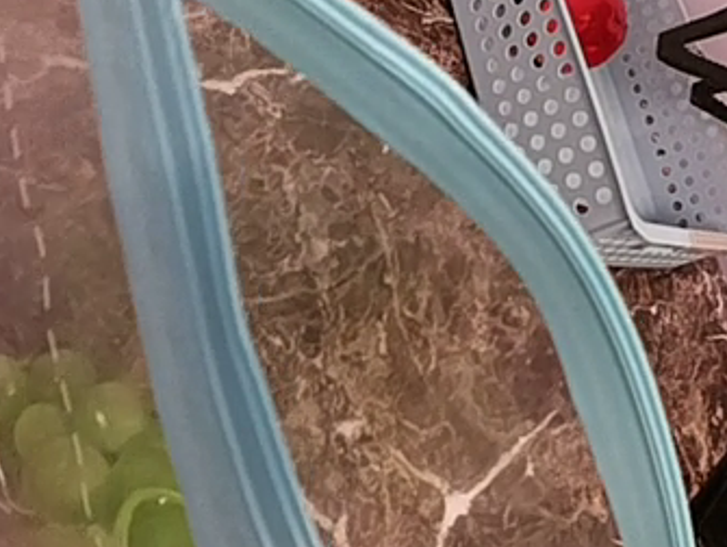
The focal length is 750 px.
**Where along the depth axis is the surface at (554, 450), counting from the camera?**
0.384 metres

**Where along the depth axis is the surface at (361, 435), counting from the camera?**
0.308 metres

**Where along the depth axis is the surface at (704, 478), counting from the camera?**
0.481 metres

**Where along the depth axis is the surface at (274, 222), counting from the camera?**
0.318 metres

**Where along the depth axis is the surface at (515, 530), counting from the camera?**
0.345 metres

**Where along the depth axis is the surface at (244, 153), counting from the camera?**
0.319 metres

